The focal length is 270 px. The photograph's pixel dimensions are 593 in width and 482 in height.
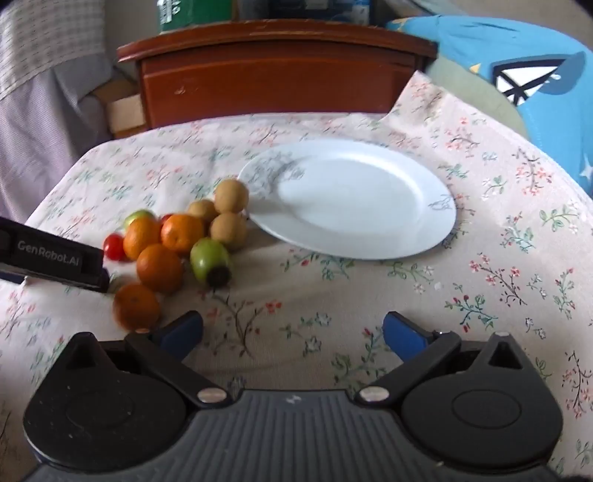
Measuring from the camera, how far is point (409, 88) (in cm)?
33.9

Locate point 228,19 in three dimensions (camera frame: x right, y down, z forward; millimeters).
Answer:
(-88, -318, 275)

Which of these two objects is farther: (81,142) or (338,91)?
(81,142)

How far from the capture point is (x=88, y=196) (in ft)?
0.88

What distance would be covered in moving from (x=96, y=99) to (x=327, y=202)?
57.6cm

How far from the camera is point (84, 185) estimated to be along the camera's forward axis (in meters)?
0.29

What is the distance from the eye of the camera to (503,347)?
0.223ft

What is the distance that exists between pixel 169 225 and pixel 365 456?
0.18 meters

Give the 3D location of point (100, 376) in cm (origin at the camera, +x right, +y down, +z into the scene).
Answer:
(-5.0, 3.3, 5.4)

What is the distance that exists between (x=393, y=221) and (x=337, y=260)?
6.7 centimetres

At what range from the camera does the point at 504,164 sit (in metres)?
0.23

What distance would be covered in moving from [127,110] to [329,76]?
1.379 feet

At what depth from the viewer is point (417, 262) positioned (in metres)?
0.19

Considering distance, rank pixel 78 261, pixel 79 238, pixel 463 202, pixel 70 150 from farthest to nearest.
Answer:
pixel 70 150 > pixel 463 202 > pixel 79 238 > pixel 78 261

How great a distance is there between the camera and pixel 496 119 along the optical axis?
9.11 inches

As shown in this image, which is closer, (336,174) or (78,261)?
(78,261)

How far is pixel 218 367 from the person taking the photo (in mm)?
136

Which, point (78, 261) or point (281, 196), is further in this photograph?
point (281, 196)

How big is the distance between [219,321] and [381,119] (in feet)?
1.33

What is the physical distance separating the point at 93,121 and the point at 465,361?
2.250 ft

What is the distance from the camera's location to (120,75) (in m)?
0.57

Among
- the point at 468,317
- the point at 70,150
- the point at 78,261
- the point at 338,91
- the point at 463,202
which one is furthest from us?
the point at 70,150

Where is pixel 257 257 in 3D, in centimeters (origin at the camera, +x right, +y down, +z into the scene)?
(-2.5, 0.6, 19.6)
